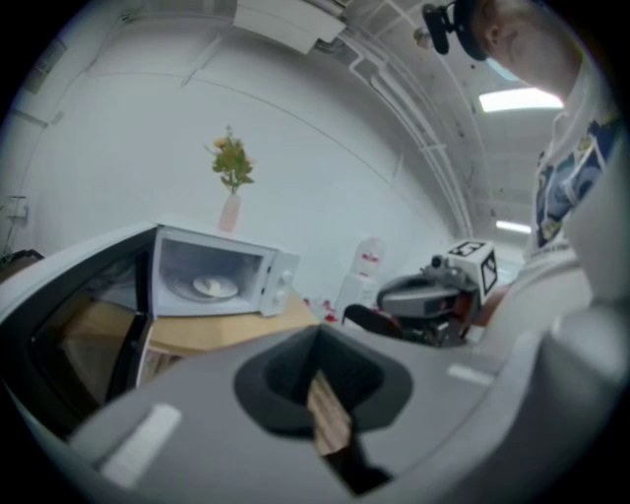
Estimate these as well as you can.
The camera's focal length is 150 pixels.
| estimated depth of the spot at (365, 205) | 170.7 centimeters |
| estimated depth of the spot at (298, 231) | 136.5 centimeters |
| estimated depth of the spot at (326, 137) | 130.6 centimeters |
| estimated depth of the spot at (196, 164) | 86.2 centimeters |
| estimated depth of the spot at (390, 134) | 175.5 centimeters |
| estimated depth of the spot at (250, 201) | 110.5 centimeters |
